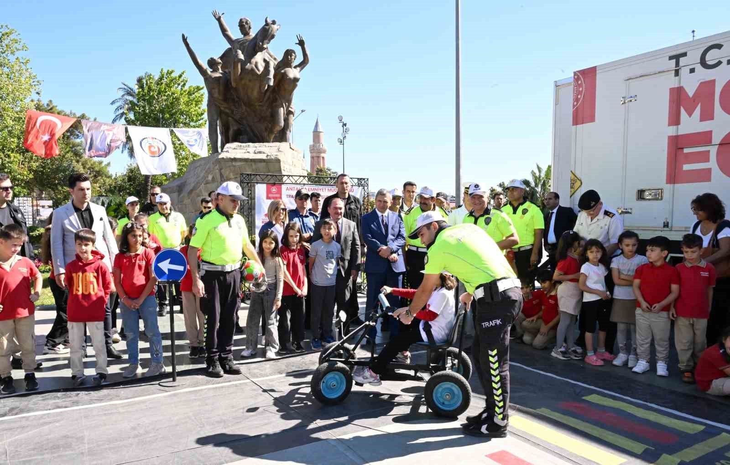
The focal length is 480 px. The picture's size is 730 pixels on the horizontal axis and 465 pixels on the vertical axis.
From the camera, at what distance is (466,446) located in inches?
137

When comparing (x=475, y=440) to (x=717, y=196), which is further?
(x=717, y=196)

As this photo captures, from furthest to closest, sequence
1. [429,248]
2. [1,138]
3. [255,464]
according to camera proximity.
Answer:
[1,138] → [429,248] → [255,464]

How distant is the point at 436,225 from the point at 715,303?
3706 mm

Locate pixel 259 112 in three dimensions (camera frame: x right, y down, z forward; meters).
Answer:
(-2.91, -3.32, 13.22)

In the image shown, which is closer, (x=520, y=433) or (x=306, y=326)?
(x=520, y=433)

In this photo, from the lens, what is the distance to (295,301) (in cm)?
598

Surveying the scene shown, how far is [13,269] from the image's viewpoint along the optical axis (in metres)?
4.64

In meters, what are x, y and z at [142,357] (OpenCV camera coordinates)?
(-2.67, 1.50, 5.71)

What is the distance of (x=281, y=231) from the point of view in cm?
661

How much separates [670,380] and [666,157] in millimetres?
2879

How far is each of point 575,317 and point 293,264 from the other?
3.54 m

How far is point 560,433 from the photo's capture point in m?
3.70

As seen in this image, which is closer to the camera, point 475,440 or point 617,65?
point 475,440

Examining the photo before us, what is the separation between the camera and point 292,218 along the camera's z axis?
6.78 meters

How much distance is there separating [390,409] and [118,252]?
3.53m

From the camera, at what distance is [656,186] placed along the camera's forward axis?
6.31 meters

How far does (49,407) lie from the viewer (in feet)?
13.8

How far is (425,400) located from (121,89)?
162 ft

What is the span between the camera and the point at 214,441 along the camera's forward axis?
3.53 meters

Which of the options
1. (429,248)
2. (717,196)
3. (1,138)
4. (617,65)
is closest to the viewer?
(429,248)

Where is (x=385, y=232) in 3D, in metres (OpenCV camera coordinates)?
(0.27, 0.01, 6.37)

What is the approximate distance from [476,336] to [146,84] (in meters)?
37.2
